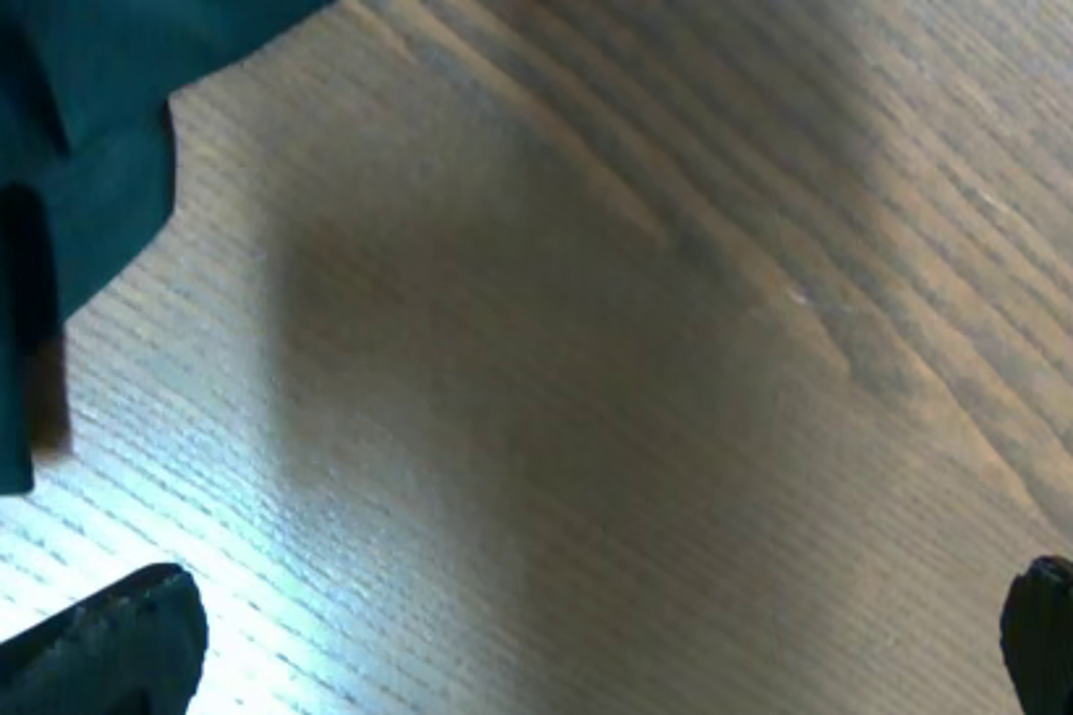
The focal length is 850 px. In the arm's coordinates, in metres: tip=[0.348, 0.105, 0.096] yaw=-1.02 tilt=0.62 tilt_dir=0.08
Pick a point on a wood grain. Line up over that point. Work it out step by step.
Wood grain: at (791, 252)
Going straight down, the gripper lands at: (460, 490)
Error right in the image ≈ 0.085 m
Error up in the image ≈ 0.060 m
Image right, in the arm's axes = (cos(yaw), sin(yaw)) = (cos(-1.02), sin(-1.02)) = (0.523, -0.852)
Image up, in the arm's axes = (-sin(yaw), cos(yaw)) = (0.852, 0.523)
Move = error right * image right + error up * image up = 0.085 * (0.523, -0.852) + 0.060 * (0.852, 0.523) = (0.096, -0.041) m
Target = tip + move = (0.348, 0.105) + (0.096, -0.041) = (0.444, 0.064) m
Distance to move = sqrt(0.096^2 + (-0.041)^2) = 0.104 m
Lined up already (within 0.02 m)? 0.104 >= 0.02, so no
